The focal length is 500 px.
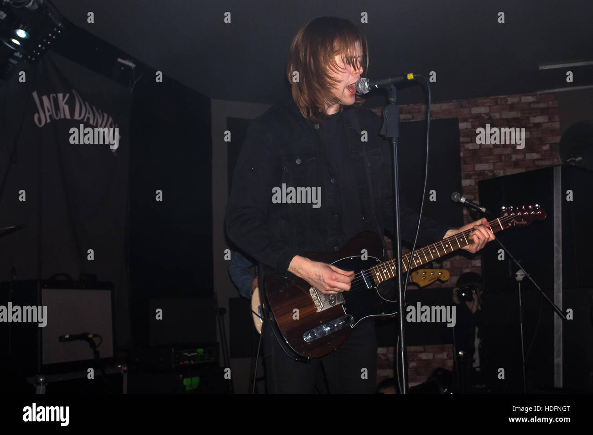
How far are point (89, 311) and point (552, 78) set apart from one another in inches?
224

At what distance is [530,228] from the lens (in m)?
4.60

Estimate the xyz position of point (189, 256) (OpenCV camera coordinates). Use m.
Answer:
(-1.21, 0.44, 5.60)

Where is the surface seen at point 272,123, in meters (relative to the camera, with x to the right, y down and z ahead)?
(-0.09, -0.36, 1.93)

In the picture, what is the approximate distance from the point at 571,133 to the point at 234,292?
4.62 m

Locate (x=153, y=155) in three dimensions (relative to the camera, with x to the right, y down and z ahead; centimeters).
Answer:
(-150, -65, 523)

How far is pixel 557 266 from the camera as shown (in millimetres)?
4324

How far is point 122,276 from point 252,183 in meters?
3.39

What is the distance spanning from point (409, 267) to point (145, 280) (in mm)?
3792

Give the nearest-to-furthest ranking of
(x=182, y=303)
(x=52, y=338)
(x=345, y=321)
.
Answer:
(x=345, y=321) → (x=52, y=338) → (x=182, y=303)

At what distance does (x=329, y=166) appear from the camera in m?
1.96

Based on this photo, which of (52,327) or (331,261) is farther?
(52,327)

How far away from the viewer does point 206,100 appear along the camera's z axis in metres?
6.16

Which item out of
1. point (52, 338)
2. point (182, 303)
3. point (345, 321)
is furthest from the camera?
point (182, 303)

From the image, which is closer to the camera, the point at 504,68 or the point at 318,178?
the point at 318,178

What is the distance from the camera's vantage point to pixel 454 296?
5.98 m

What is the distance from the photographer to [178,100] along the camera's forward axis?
568 centimetres

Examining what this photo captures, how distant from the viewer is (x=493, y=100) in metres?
6.56

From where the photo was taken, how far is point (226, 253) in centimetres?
596

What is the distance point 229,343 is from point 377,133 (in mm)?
4311

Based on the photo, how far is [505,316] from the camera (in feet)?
16.0

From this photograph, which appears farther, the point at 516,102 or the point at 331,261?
the point at 516,102

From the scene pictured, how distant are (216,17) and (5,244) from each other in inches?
103
